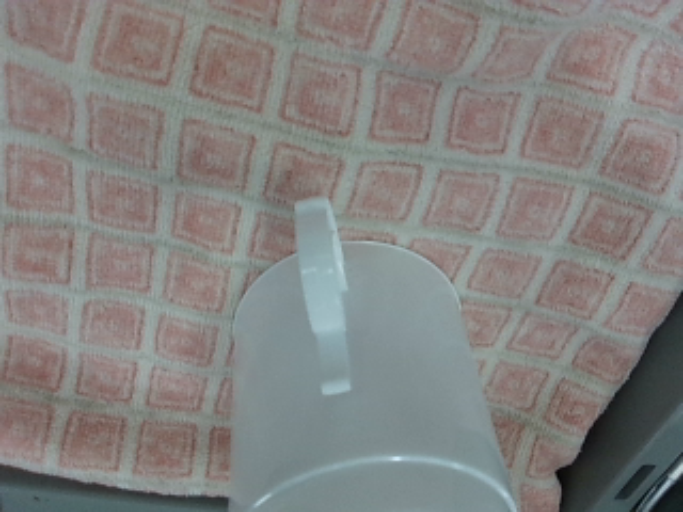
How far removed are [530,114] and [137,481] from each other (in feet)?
0.533

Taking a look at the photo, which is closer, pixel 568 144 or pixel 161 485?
pixel 568 144

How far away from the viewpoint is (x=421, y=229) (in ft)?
0.601

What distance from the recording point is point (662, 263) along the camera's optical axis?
190mm

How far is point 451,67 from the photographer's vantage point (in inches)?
6.23

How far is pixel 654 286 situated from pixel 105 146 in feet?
0.519

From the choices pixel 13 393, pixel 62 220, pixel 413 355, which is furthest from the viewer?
pixel 13 393

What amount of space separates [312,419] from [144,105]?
0.275ft

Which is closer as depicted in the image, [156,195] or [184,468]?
[156,195]

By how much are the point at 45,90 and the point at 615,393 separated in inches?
7.82

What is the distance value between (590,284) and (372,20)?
102mm

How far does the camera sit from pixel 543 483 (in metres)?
0.232

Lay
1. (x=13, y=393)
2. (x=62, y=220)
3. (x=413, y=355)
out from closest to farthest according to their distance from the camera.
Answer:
(x=413, y=355) < (x=62, y=220) < (x=13, y=393)

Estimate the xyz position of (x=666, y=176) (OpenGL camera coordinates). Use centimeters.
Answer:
(8.4, 2.1, -17.6)

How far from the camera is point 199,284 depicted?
0.627 feet

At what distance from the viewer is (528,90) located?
0.559ft

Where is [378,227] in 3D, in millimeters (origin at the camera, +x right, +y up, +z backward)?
(7, 8, -181)

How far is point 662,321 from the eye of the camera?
0.211 metres

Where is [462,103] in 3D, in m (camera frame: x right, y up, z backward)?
(0.028, 0.039, -0.170)

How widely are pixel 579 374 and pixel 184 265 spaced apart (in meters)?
0.132

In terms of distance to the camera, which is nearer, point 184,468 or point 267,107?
point 267,107

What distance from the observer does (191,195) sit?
0.569 feet

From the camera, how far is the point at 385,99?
163mm
